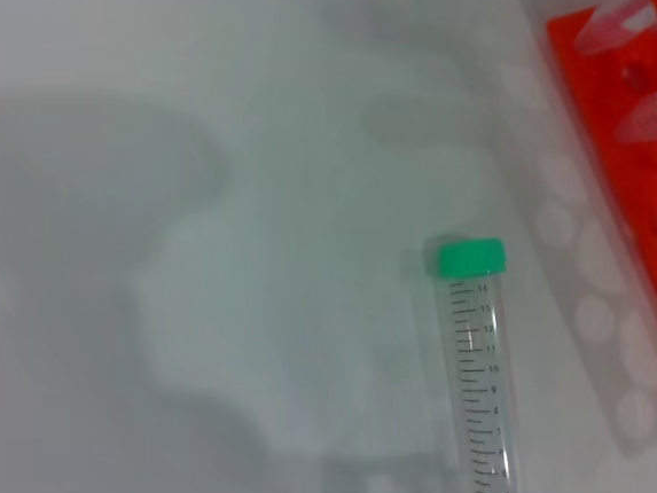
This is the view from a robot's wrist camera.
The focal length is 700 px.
Q1. depth of the surface at <338, 391>
A1. 8.0 inches.

Q2. depth of the surface at <515, 444>
A2. 8.6 inches.

Q3. depth of the surface at <6, 255>
A3. 7.0 inches.

Q4. depth of the surface at <52, 474>
A4. 6.8 inches.

Q5. depth of the surface at <428, 137>
A5. 9.1 inches.

